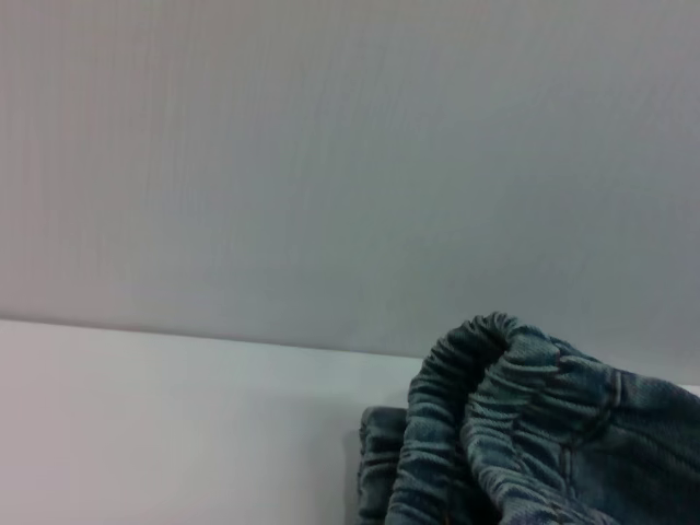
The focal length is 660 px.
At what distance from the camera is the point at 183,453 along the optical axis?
261 millimetres

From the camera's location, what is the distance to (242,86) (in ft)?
0.76

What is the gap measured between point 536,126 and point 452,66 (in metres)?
0.04

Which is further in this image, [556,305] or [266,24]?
[556,305]

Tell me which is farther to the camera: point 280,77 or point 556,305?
point 556,305

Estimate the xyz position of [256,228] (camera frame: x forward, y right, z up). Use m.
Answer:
(0.270, -0.035, 0.016)

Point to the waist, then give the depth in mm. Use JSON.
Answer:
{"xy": [482, 409], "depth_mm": 221}

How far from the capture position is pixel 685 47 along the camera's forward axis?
0.24 meters

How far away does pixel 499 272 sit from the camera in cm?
30.3

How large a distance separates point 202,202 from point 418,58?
0.320 ft

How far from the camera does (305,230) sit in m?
0.27

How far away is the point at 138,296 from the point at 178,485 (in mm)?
82

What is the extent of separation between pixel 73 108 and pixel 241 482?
5.92 inches

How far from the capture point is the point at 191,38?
0.722ft

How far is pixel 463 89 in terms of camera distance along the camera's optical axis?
24.2 centimetres

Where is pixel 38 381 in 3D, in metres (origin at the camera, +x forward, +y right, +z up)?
(0.267, -0.121, -0.046)

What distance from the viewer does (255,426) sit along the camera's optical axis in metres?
0.28
